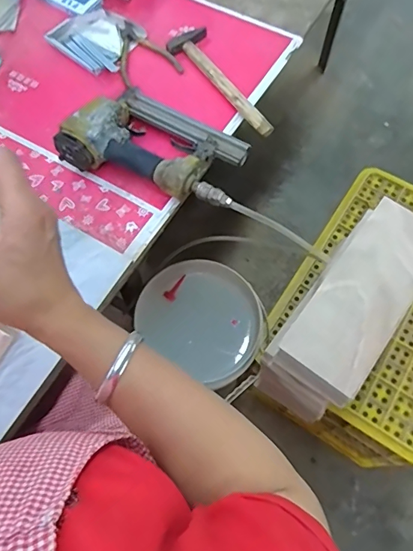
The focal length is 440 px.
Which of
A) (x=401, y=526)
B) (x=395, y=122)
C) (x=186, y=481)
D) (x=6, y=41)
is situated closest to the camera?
(x=186, y=481)

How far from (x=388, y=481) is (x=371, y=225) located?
0.718 m

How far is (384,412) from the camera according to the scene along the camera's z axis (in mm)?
872

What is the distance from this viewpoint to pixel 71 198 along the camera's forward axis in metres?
0.623

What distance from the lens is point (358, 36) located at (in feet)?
5.708

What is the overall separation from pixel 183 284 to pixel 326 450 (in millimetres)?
579

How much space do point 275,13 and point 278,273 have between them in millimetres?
696

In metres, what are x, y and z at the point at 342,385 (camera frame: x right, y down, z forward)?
(0.196, 0.158, 0.631)

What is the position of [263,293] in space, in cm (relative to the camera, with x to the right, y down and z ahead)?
(16.8, 5.2, 129.2)

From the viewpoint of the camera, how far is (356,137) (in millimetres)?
1542

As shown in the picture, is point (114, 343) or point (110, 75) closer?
point (114, 343)

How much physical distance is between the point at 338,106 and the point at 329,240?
760 millimetres

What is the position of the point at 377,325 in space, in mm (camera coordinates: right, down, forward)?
(261, 77, 668)

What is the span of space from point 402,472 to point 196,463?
101.8cm

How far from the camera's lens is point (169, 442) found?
0.307m

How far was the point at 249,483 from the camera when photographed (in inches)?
11.77

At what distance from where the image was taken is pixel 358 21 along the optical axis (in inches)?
70.23

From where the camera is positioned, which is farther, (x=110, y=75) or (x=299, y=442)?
(x=299, y=442)

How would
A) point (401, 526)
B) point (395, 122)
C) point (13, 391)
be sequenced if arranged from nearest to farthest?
point (13, 391), point (401, 526), point (395, 122)

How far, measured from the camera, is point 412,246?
729 millimetres

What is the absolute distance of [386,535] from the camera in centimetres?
103.9

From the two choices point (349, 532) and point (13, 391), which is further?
point (349, 532)

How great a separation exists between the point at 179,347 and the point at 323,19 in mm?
1378
